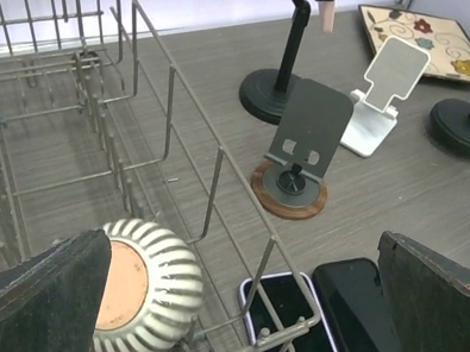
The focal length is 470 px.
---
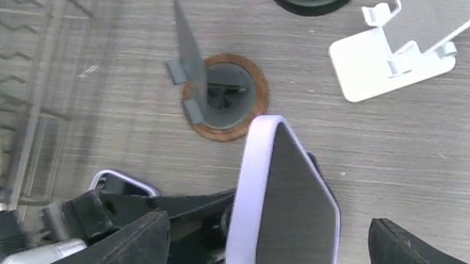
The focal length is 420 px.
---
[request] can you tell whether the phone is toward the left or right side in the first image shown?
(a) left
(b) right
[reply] (b)
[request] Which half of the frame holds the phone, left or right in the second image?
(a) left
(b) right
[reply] (a)
